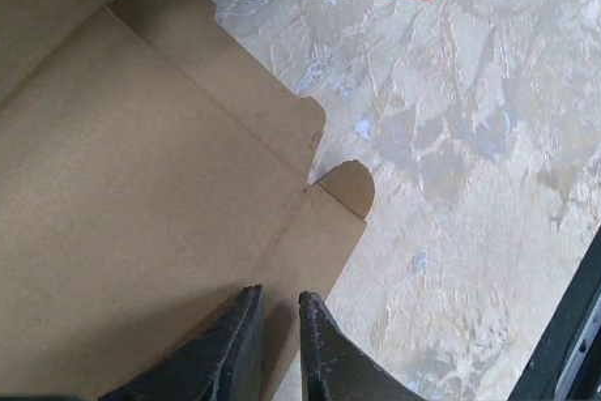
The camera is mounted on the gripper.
The gap between the jaw tips and the plain brown cardboard box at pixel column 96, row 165 is about 2.5in.
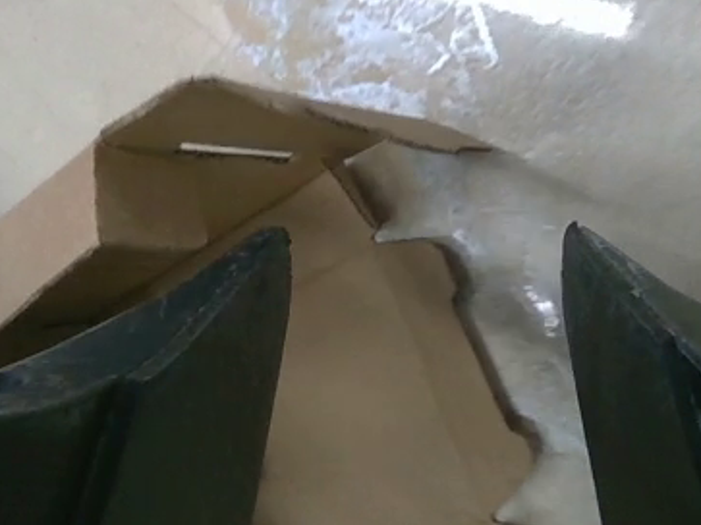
The gap between the jaw tips and the plain brown cardboard box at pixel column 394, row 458 is about 3.8in.
